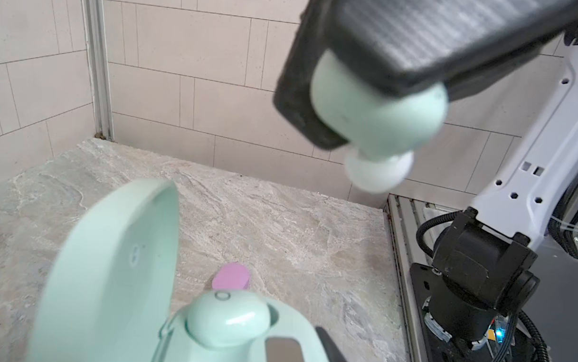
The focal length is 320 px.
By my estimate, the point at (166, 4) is 63.2 cm from the camera.
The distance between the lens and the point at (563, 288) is 58.5 cm.
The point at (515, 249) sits 37.2 cm from the camera.
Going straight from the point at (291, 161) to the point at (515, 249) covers 45.8 cm.
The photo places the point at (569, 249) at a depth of 66.7 cm.
